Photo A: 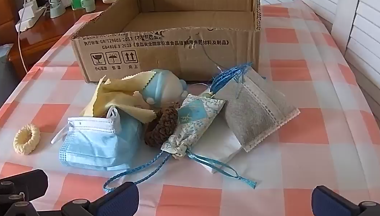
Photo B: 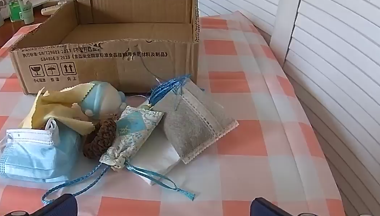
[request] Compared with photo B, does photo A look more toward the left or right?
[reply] left
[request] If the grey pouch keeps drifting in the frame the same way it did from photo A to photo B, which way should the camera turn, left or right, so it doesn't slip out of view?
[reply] left
